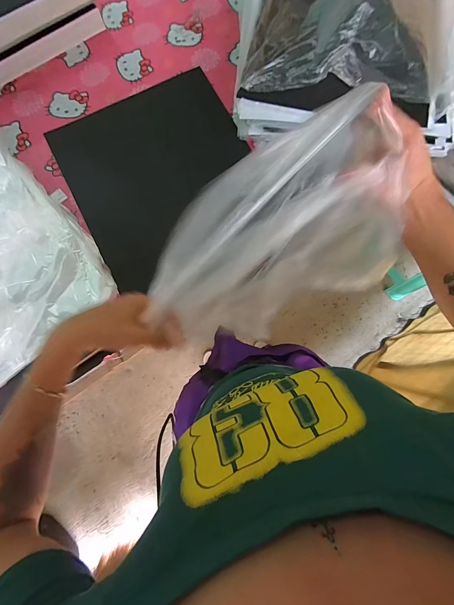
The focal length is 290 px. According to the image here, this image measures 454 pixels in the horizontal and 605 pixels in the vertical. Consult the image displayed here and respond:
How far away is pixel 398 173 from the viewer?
0.266 metres

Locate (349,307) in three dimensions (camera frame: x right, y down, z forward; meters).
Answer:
(0.634, 0.025, 1.493)

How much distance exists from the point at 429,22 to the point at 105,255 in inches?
30.88

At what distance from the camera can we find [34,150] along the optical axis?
62.8cm

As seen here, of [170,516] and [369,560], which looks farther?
[170,516]

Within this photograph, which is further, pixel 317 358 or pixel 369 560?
pixel 317 358

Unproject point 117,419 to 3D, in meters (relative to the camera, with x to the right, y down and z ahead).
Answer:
(-0.529, 0.566, 1.387)

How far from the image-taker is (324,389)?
0.259 meters

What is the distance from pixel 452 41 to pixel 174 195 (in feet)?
2.086

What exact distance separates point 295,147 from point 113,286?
416 mm

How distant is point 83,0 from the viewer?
610 mm

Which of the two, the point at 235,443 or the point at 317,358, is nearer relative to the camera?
the point at 235,443

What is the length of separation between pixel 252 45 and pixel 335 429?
748mm

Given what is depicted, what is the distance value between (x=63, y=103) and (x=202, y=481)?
2.656 feet

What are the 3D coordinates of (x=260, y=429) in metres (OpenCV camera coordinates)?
(0.028, 0.107, 0.242)

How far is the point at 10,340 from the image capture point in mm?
535

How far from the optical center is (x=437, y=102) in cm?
55.1

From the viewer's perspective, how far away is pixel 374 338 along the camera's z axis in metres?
1.499

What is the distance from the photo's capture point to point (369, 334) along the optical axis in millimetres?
1499

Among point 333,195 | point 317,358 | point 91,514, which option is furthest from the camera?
point 91,514

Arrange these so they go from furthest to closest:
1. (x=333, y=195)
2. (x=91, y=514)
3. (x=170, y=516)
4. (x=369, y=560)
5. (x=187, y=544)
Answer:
(x=91, y=514) → (x=333, y=195) → (x=170, y=516) → (x=187, y=544) → (x=369, y=560)

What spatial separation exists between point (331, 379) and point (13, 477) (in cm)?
32.7

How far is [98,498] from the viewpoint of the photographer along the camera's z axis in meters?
1.345
